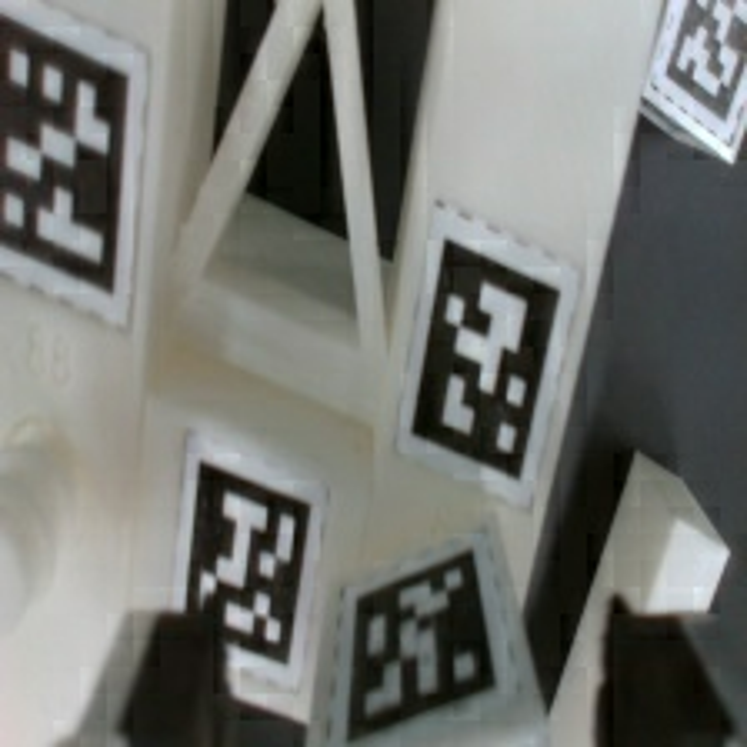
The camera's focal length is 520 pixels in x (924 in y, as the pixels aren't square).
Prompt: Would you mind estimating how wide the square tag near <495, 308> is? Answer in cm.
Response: 2.7

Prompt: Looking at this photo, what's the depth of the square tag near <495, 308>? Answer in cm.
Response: 9.3

